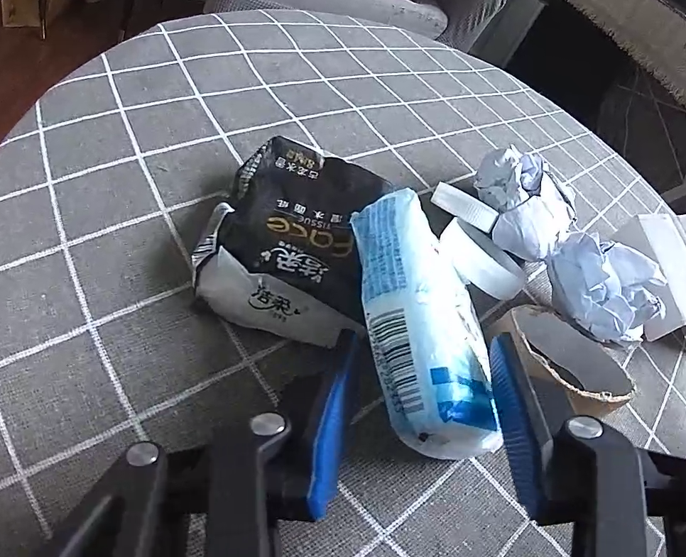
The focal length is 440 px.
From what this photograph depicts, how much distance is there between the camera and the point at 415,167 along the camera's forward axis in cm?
21.5

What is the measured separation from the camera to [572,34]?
1.189 m

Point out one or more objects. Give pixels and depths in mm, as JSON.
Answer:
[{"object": "brown paper cup", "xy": [572, 358], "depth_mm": 146}, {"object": "blue-and-white plastic tissue pack", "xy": [422, 316], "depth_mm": 102}, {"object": "black tissue bag", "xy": [280, 245], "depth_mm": 132}, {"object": "grey checked cloth", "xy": [110, 202], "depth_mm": 145}]

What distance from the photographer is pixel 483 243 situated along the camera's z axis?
0.180 metres

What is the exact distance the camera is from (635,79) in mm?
1249

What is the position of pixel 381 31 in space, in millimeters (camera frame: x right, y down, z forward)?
(24, -196, 308)

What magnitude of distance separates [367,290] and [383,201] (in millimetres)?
29

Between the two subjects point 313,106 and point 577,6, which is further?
point 577,6

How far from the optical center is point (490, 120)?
0.917 feet

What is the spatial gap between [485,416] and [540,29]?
153.3cm

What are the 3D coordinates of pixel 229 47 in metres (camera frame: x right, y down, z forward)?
(-0.072, -0.131, 0.224)

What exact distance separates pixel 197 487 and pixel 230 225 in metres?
0.081

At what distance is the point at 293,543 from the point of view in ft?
0.335

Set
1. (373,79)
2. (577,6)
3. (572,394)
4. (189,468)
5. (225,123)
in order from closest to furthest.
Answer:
1. (189,468)
2. (572,394)
3. (225,123)
4. (373,79)
5. (577,6)

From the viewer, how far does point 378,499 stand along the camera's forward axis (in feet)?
0.381

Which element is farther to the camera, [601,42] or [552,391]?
[601,42]

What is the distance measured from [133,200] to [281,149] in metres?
0.061

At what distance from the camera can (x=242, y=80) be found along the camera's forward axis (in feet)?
0.694
